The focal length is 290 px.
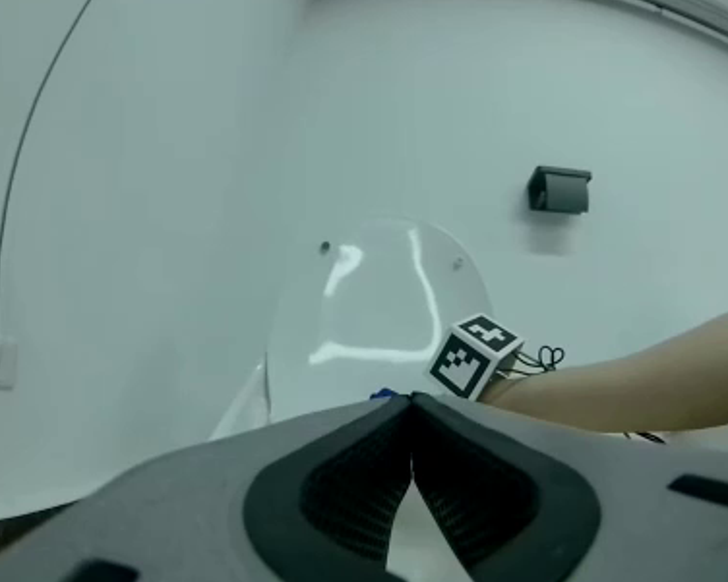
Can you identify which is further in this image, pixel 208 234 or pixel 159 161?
pixel 208 234

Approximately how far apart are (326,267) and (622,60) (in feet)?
5.36

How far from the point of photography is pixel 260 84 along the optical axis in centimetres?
99.2

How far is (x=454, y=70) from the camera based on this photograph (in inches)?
36.32

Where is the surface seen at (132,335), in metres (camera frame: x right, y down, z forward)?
(-0.605, 0.131, 0.678)

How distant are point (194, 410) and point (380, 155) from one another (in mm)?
1026

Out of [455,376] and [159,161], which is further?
[159,161]

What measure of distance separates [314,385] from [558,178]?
31.96 inches

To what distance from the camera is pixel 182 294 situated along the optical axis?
0.84m

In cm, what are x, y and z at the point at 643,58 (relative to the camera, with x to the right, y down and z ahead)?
(135.7, -110.5, 76.8)

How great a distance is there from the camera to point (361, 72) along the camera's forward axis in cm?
99.7

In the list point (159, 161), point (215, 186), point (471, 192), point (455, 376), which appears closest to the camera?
point (455, 376)

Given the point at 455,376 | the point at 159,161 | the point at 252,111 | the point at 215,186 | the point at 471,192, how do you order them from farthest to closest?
1. the point at 252,111
2. the point at 215,186
3. the point at 471,192
4. the point at 159,161
5. the point at 455,376

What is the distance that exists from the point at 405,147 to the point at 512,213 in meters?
0.41

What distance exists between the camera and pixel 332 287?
51.9 centimetres

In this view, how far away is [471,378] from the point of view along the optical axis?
0.892 ft

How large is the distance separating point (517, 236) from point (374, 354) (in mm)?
581

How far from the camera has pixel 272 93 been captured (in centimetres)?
106.0

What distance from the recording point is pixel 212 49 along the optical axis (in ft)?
2.31

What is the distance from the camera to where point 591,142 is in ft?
2.54

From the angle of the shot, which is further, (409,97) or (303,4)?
(303,4)

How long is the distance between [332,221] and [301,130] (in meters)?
0.41

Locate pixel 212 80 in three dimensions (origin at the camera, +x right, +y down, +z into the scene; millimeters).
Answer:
(-512, -659, 754)
